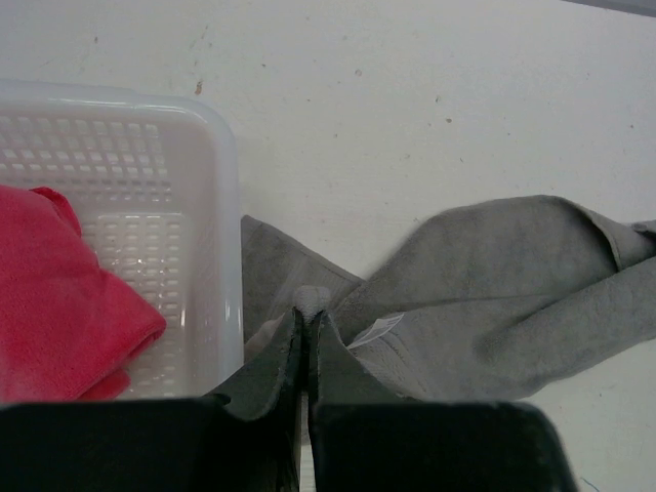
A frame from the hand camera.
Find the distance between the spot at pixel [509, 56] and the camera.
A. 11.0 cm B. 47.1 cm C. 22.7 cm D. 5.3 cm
B
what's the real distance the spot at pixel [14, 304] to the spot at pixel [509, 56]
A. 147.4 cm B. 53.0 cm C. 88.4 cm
B
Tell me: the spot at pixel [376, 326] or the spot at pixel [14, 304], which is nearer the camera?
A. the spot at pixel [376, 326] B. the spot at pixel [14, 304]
B
